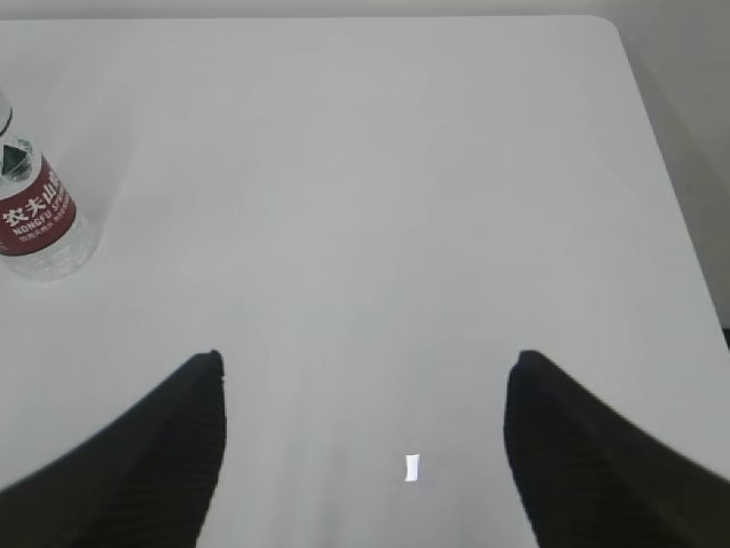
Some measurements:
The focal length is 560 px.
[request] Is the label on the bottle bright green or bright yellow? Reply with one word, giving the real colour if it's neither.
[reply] Red
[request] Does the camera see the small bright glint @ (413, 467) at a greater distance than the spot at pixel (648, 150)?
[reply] no
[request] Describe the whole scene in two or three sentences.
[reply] The camera looks down on a light grey tabletop that is almost empty. A clear plastic bottle with a dark red label is partly cut off at the left, and a small bright white mark sits low in the picture. Two black gripper fingers reach in from the bottom corners.
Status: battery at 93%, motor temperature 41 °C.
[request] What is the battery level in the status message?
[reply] 93%
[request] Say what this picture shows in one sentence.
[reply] A mostly bare pale table is seen from above, with a labelled plastic bottle at the left edge and two dark gripper fingers at the bottom.
